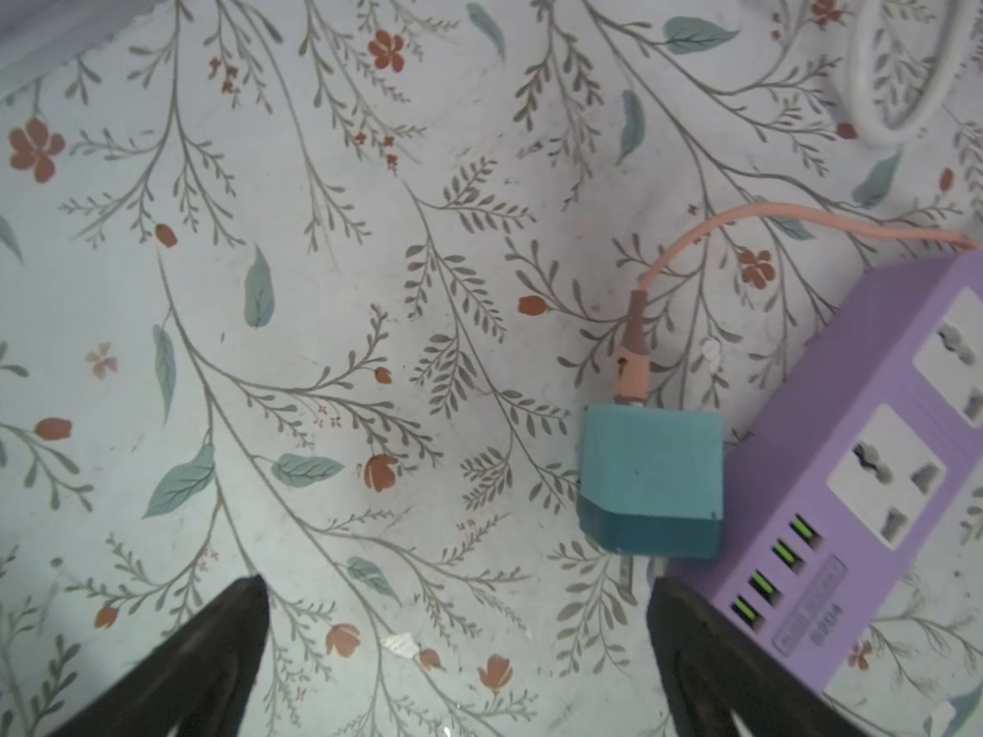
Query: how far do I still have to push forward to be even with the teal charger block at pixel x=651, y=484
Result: Around 3.7 centimetres to go.
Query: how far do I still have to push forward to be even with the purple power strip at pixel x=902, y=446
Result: Around 4.3 centimetres to go.
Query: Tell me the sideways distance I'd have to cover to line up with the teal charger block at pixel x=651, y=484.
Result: 5.8 centimetres right, more or less.
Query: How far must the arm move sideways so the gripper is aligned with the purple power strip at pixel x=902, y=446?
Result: Something like 13.9 centimetres right.
